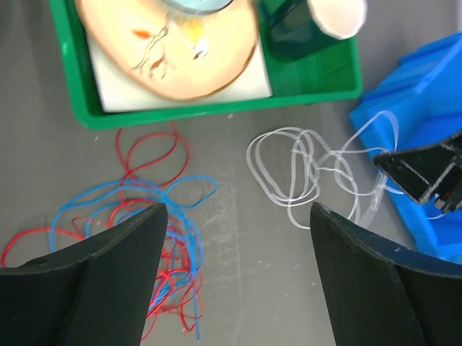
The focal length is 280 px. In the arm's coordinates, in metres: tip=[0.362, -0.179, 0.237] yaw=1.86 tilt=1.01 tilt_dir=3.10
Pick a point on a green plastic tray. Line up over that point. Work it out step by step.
Green plastic tray: at (326, 76)
Spot straight below the gripper: (156, 198)
Error right in the picture ≈ 0.254 m
Error up in the picture ≈ 0.188 m
Picture right, in the arm's axes = (cos(yaw), sin(yaw)) = (cos(1.86), sin(1.86)) = (-0.285, 0.958)
Picture up, in the arm's axes = (-sin(yaw), cos(yaw)) = (-0.958, -0.285)
Move = error right · picture right + error up · picture up = 0.254 · (-0.285, 0.958) + 0.188 · (-0.958, -0.285) = (-0.252, 0.190) m
Goal = tip + move = (0.362, -0.179) + (-0.252, 0.190) = (0.110, 0.011) m
Length of the move = √((-0.252)² + 0.190²) = 0.316 m
Lined up already (within 0.02 m)? 0.316 ≥ 0.02, so no
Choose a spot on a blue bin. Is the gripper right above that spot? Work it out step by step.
Blue bin: at (429, 71)
Spot straight below the gripper: (156, 198)
Error right in the picture ≈ 0.358 m
Error up in the picture ≈ 0.178 m
Picture right, in the arm's axes = (cos(yaw), sin(yaw)) = (cos(1.86), sin(1.86)) = (-0.285, 0.958)
Picture up, in the arm's axes = (-sin(yaw), cos(yaw)) = (-0.958, -0.285)
Move = error right · picture right + error up · picture up = 0.358 · (-0.285, 0.958) + 0.178 · (-0.958, -0.285) = (-0.273, 0.292) m
Goal = tip + move = (0.362, -0.179) + (-0.273, 0.292) = (0.089, 0.113) m
Length of the move = √((-0.273)² + 0.292²) = 0.400 m
Lined up (within 0.02 m)? 0.400 ≥ 0.02, so no
